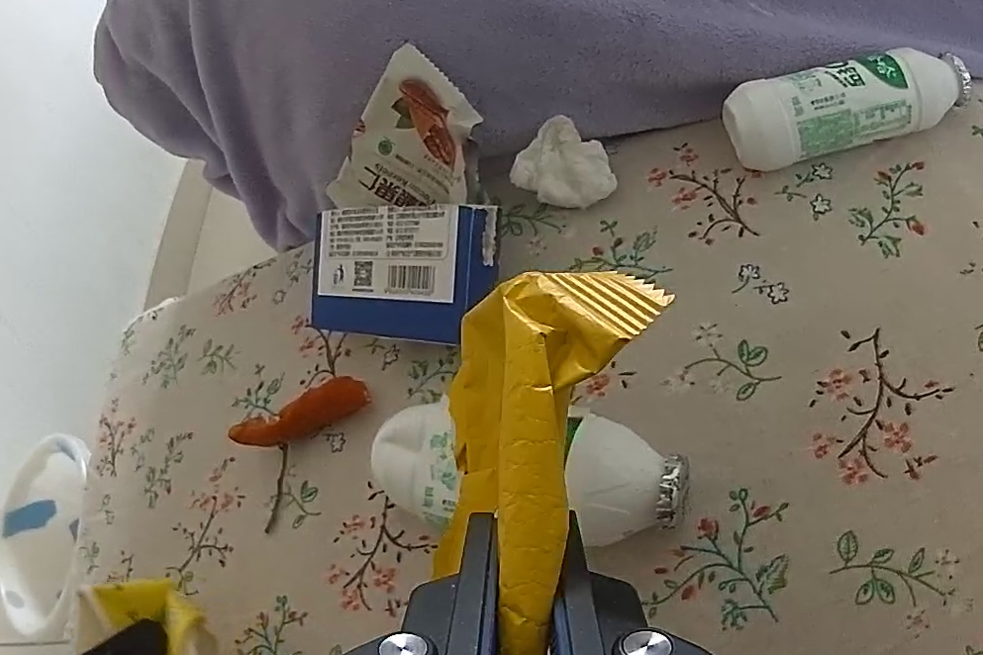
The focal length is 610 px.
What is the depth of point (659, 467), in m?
0.19
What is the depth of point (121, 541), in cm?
31.5
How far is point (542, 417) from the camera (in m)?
0.10
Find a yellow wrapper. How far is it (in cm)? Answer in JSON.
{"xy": [543, 333], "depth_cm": 10.2}
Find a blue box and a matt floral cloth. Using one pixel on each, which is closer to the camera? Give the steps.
Blue box: pixel (395, 271), depth ≈ 25.4 cm
Matt floral cloth: pixel (895, 369), depth ≈ 18.9 cm
Compare the depths: 18.9 < 25.4
Closer: matt floral cloth
